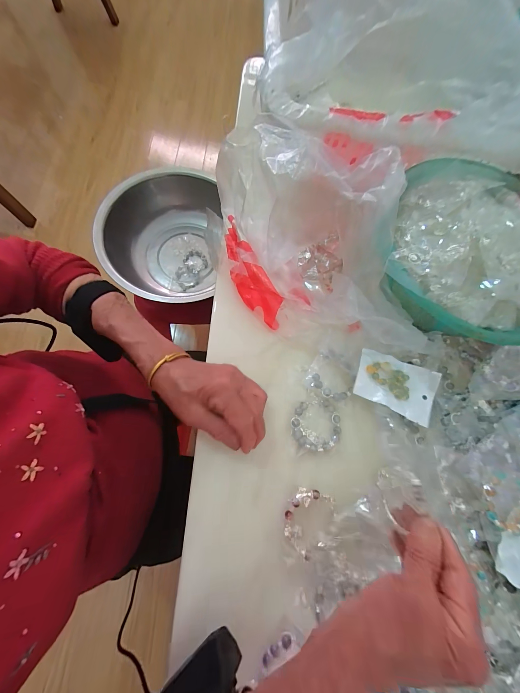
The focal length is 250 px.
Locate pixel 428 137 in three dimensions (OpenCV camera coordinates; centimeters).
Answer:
(18.5, -23.0, 27.4)

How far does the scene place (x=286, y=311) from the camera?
335 millimetres

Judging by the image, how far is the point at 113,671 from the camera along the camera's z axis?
0.713 m

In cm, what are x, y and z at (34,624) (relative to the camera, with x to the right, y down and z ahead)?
(-16.2, 20.0, 17.9)

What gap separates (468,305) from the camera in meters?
0.245

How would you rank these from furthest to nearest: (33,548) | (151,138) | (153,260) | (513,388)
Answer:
1. (151,138)
2. (153,260)
3. (513,388)
4. (33,548)

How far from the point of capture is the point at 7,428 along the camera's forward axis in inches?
7.47

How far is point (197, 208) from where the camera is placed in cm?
67.9

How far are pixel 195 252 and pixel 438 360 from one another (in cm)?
61.0

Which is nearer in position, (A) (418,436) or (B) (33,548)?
(B) (33,548)

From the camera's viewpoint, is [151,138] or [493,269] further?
[151,138]

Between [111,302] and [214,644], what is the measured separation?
0.334 meters

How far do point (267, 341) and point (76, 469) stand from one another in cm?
23.3

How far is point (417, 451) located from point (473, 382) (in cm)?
12.4

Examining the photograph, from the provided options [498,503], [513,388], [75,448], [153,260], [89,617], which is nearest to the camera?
[75,448]

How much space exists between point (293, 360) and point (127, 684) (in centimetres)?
107.3

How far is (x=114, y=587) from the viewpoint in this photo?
856 millimetres

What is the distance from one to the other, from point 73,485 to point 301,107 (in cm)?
41.5

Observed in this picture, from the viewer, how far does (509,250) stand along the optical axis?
0.766 ft

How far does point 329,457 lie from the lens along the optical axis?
0.292 meters

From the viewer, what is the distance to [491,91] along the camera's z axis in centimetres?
34.1

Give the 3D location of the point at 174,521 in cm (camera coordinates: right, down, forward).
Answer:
(-15.4, 31.7, 45.0)

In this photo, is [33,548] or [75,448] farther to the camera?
[75,448]
